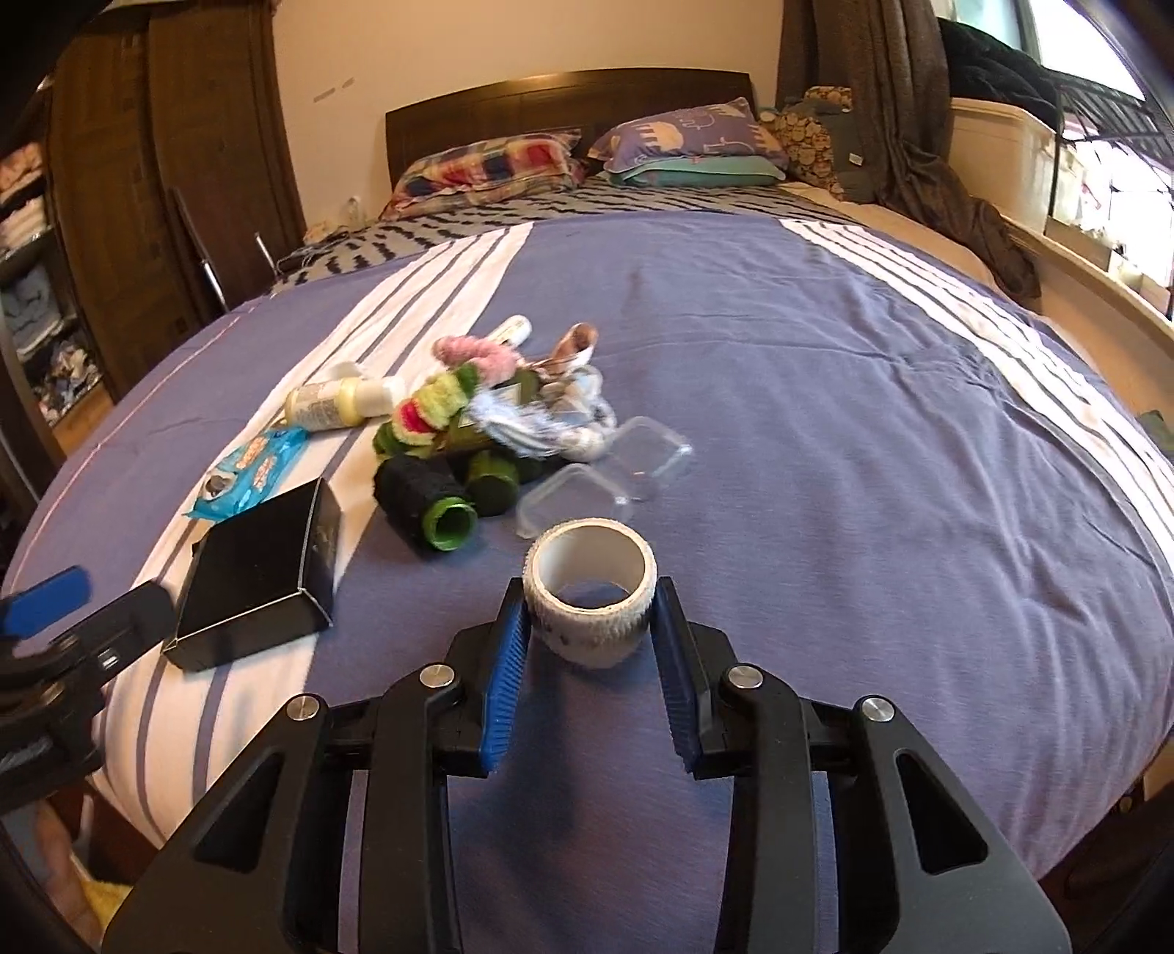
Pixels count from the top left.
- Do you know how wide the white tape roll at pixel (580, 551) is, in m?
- 0.032 meters.
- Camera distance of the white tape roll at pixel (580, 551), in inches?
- 5.0 inches.
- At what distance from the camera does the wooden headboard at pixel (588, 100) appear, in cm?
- 127.3 centimeters.
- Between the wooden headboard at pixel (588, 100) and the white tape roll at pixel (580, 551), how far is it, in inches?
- 73.9 inches.
